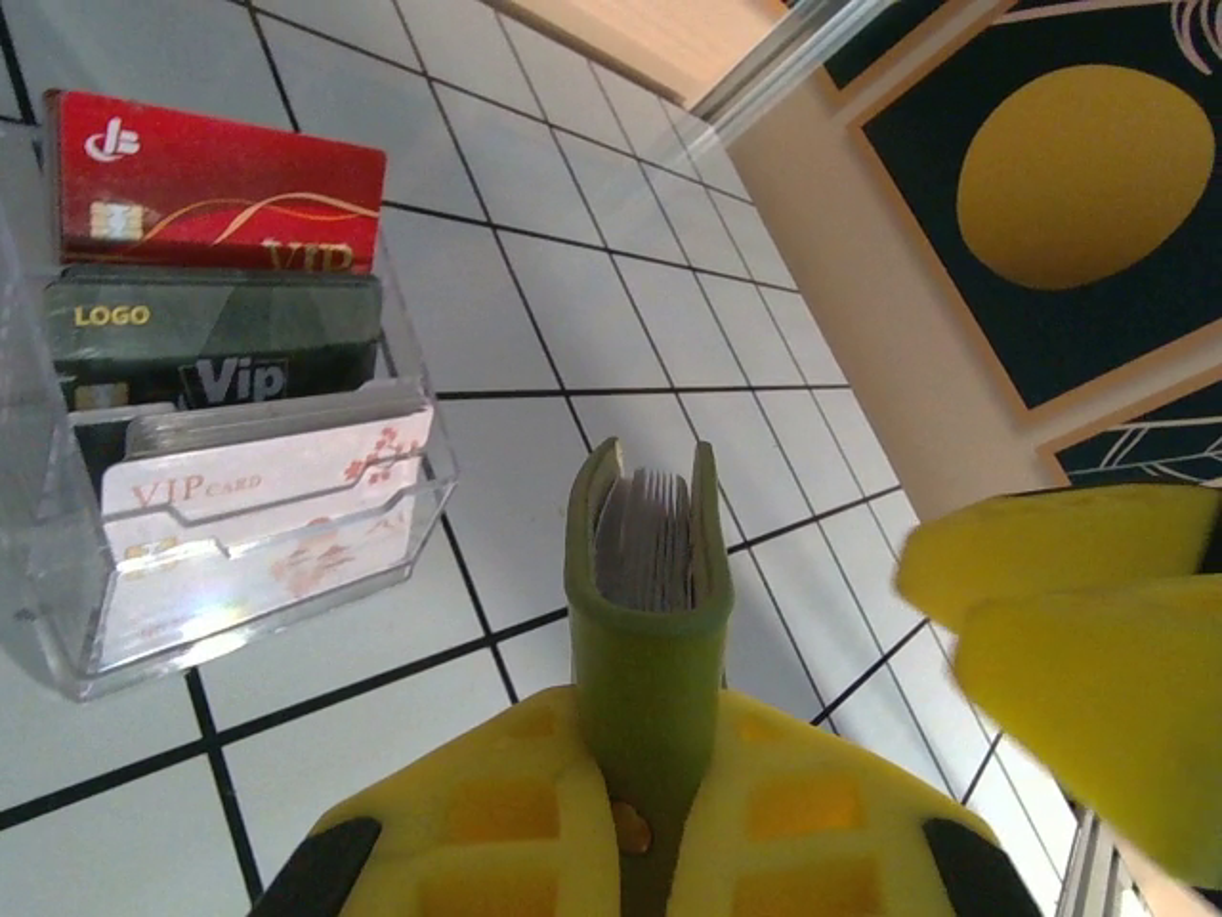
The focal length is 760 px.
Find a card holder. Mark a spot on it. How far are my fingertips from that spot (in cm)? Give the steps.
Where the fingertips would meet: pixel (618, 737), depth ≈ 9.4 cm
Card holder: pixel (646, 650), depth ≈ 6.6 cm
Forward = object depth − fingertip depth = 6.6 − 9.4 = -2.8 cm
Right of the fingertips ≈ 0.2 cm
Down from the fingertips ≈ -1.8 cm
Distance = √(forward² + right² + down²) = √((-2.8)² + 0.2² + (-1.8)²) = 3.3 cm
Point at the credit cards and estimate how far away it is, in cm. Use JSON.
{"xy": [268, 507], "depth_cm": 19.6}
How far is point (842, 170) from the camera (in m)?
0.727
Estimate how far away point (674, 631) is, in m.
0.065
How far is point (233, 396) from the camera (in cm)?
20.0
